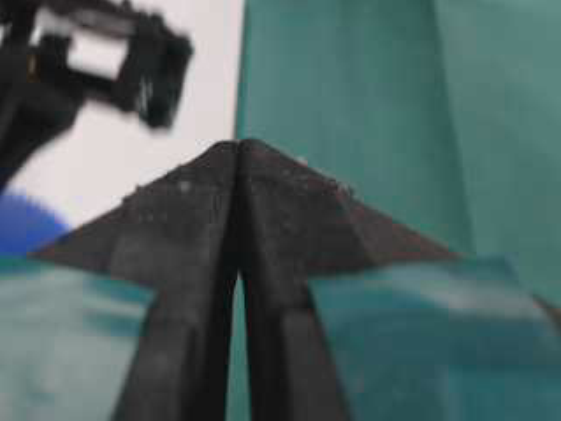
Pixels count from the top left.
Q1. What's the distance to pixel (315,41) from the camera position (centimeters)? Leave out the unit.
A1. 57.6

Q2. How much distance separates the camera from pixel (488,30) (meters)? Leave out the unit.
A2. 0.598

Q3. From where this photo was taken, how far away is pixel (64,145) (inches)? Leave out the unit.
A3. 19.1

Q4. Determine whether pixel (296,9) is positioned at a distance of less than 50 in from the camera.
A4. yes

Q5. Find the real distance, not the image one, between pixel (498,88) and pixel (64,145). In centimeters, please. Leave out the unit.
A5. 21.5

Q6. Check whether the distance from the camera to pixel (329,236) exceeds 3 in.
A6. yes

